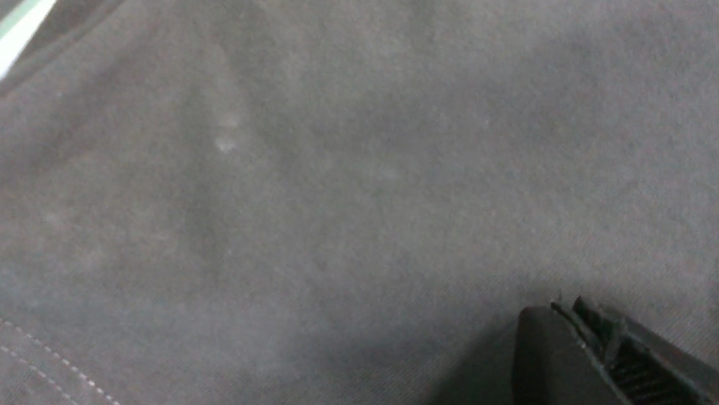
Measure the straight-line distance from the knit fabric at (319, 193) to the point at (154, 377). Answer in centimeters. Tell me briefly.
6 centimetres
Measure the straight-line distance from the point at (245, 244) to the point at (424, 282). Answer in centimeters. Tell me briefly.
5 centimetres
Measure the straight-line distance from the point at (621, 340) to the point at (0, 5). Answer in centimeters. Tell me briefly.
16 centimetres
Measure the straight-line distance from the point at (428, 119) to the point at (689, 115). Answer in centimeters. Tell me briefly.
7 centimetres
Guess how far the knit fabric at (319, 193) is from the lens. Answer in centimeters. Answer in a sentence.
It's roughly 15 centimetres from the lens.
